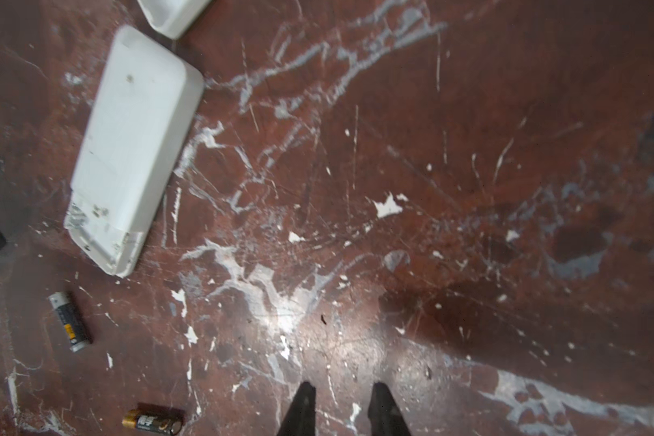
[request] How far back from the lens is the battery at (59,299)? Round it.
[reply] ~20 centimeters
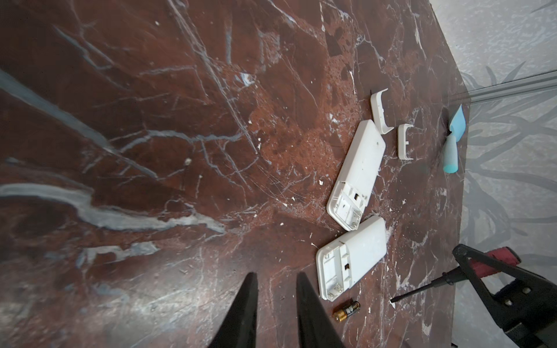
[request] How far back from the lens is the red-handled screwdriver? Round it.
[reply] ~25 centimeters
